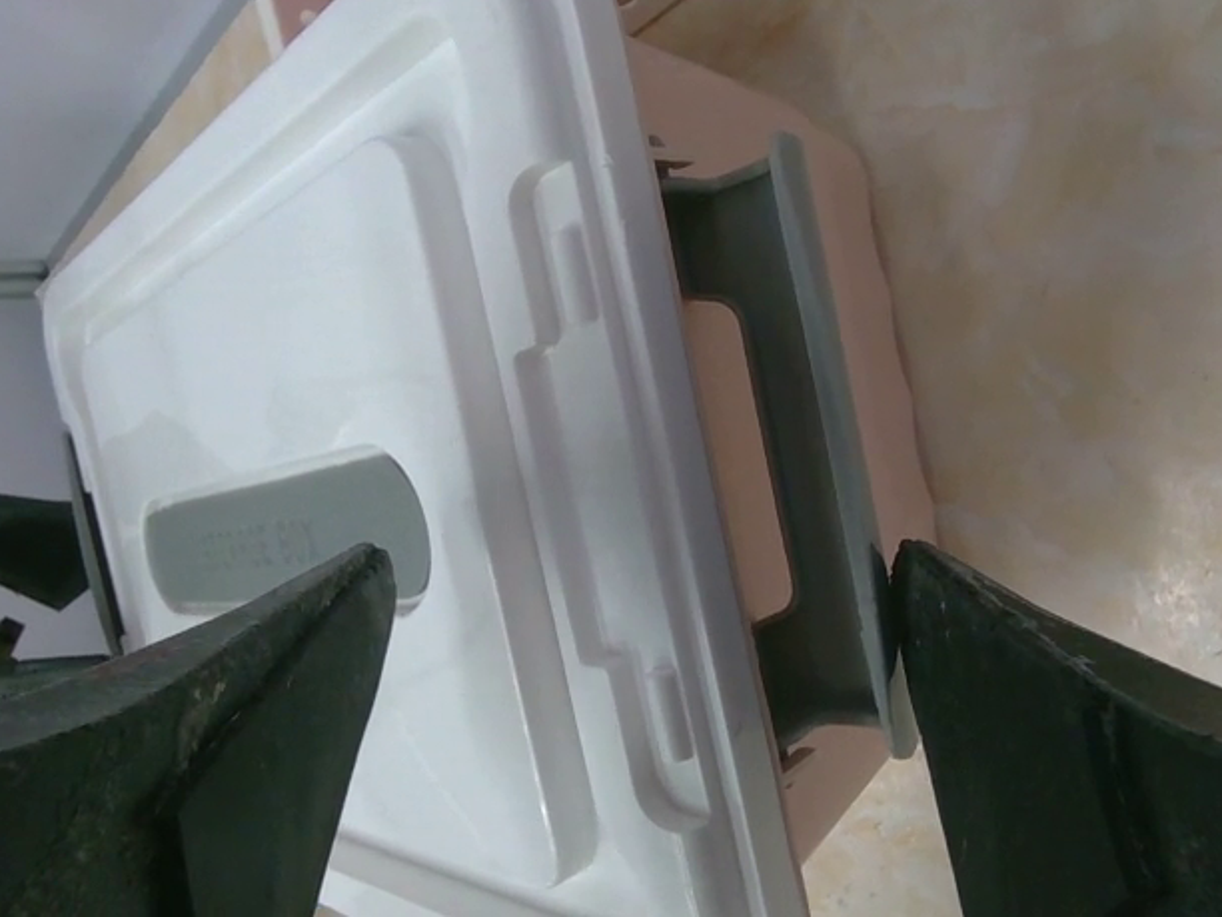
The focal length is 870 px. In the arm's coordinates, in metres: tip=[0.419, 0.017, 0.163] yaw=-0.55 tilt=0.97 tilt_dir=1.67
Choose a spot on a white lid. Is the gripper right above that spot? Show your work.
White lid: at (374, 296)
Spot straight below the gripper: (642, 562)
Gap right in the picture ~ -0.063 m
Gap up in the picture ~ 0.045 m
Picture right, in the arm's axes = (cos(yaw), sin(yaw)) = (cos(-0.55), sin(-0.55)) = (0.853, -0.523)
Picture up, in the arm's axes = (-sin(yaw), cos(yaw)) = (0.523, 0.853)
Move = gap right * picture right + gap up * picture up = -0.063 * (0.853, -0.523) + 0.045 * (0.523, 0.853) = (-0.030, 0.071) m
Target = tip + move = (0.419, 0.017) + (-0.030, 0.071) = (0.389, 0.088) m
Distance to move = sqrt((-0.030)**2 + 0.071**2) = 0.077 m
Lined up (within 0.02 m)? 0.077 >= 0.02, so no
